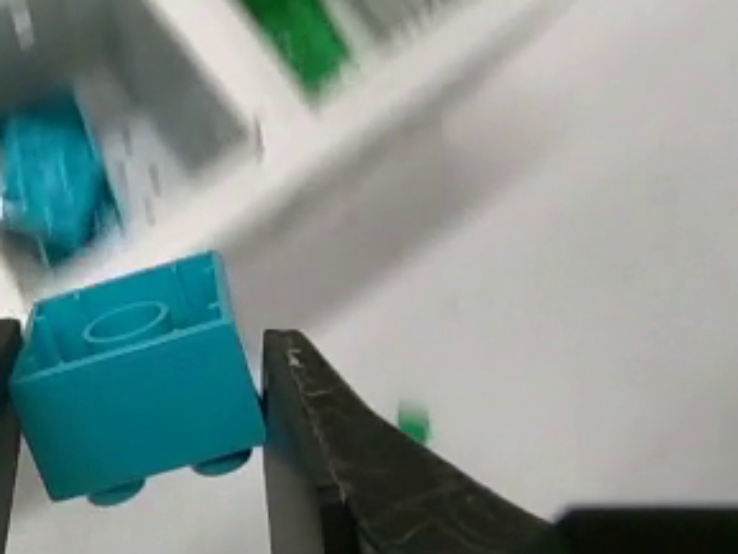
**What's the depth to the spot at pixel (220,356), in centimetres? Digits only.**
13.9

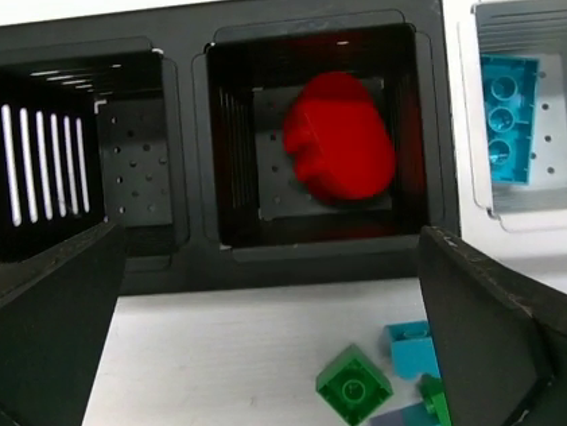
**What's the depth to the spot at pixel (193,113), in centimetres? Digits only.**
19.2

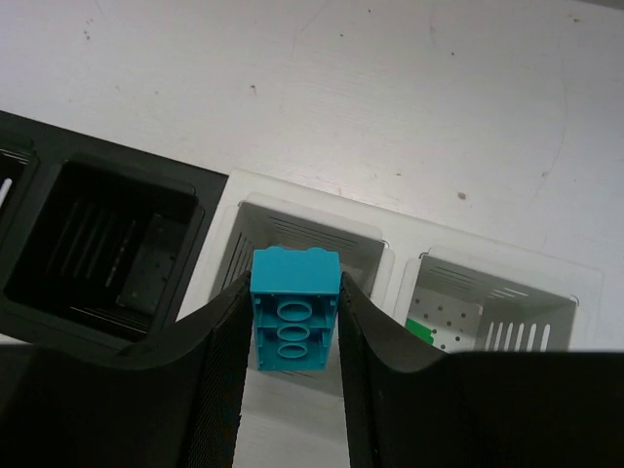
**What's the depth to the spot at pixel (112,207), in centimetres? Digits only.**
24.7

